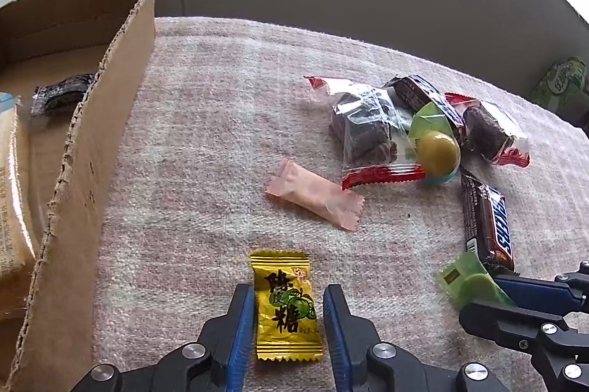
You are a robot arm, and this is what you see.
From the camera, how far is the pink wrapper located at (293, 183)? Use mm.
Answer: Approximately 151 mm.
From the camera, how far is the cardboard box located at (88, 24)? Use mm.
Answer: Approximately 167 mm.
